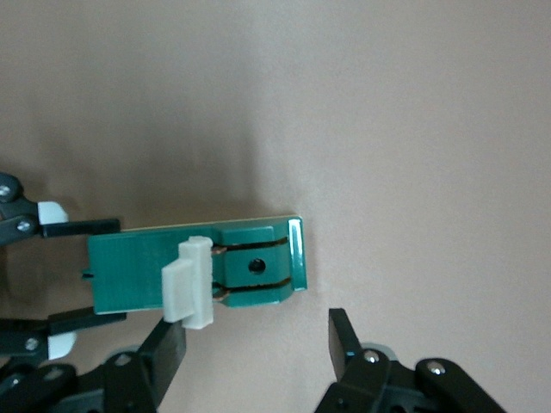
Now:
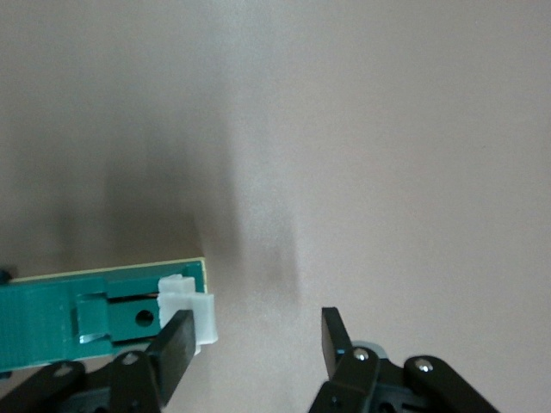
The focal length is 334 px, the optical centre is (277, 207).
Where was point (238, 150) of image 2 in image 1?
[333, 107]
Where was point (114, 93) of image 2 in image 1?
[213, 48]
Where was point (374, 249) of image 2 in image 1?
[468, 213]
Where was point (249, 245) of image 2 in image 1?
[342, 205]
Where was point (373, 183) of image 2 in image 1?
[469, 145]
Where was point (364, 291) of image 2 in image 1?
[456, 256]
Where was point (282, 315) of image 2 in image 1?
[373, 277]
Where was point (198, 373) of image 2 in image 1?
[289, 330]
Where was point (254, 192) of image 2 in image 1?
[348, 151]
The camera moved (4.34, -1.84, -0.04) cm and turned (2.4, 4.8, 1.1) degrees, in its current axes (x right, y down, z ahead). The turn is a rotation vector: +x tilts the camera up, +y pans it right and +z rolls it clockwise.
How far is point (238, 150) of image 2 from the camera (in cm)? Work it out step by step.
Match in image 1: (333, 107)
Lens distortion: small
With the camera's turn undone = (333, 107) rotated by (-2.4, -4.8, -1.1) degrees = (302, 122)
Shift in x = 302 - 238 = 64 px
Pixels from centre = 302 - 277 = 25 px
Depth = (focal length × move right - pixels from centre × move ahead) / shift = (334 × 4.34 - 25 × (-0.04)) / 64 = (1449.56 - (-1)) / 64 = 1450.56 / 64 = 22.7 cm
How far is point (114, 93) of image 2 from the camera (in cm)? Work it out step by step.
Match in image 1: (213, 48)
Lens distortion: small
With the camera's turn undone = (213, 48) rotated by (-2.4, -4.8, -1.1) degrees = (182, 63)
Shift in x = 182 - 114 = 68 px
Pixels from centre = 182 - 277 = -95 px
Depth = (focal length × move right - pixels from centre × move ahead) / shift = (334 × 4.34 - (-95) × (-0.04)) / 68 = (1449.56 - 3.8) / 68 = 1445.76 / 68 = 21.3 cm
